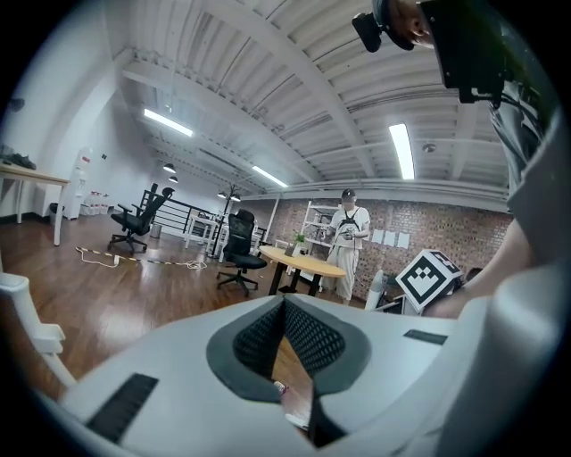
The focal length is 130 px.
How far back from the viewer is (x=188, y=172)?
684.9 cm

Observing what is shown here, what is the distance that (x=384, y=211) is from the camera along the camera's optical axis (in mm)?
3975

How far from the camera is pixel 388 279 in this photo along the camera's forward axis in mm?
3075

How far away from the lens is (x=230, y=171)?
6.85 metres

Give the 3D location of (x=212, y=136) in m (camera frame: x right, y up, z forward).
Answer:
(-2.984, 3.627, 4.387)

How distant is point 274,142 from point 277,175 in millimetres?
2880

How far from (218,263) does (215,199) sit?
6066mm

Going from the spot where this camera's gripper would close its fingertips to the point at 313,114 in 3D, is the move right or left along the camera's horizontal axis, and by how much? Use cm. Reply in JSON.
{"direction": "right", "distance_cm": 63.3}

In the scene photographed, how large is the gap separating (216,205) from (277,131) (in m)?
6.61

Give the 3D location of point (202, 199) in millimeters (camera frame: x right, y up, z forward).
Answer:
(-5374, 1731, 7676)

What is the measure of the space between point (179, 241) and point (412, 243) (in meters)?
7.89

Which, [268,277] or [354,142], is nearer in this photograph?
[354,142]

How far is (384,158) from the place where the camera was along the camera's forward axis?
3296 millimetres

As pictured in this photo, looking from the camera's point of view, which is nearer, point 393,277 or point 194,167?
point 393,277

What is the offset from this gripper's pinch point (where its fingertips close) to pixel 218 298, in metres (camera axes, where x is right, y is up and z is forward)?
(-1.179, -1.166, 1.864)

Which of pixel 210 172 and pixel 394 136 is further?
pixel 210 172

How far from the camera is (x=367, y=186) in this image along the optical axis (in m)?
4.07

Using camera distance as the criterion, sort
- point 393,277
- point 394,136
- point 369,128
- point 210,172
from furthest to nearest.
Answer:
1. point 210,172
2. point 393,277
3. point 369,128
4. point 394,136

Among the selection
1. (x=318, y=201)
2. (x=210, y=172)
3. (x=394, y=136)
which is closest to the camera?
(x=394, y=136)

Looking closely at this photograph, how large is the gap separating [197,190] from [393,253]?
1015.9 centimetres

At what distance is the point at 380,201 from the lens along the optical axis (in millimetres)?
4109

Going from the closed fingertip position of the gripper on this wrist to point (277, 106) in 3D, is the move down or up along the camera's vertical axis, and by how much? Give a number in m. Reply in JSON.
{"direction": "up", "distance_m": 3.060}

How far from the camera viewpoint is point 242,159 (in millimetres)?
5813

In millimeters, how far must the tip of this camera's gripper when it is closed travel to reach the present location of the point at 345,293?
2798

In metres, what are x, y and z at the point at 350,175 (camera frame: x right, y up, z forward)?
(2.511, 2.056, 4.925)

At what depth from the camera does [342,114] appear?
6.968ft

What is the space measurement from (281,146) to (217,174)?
5.67 m
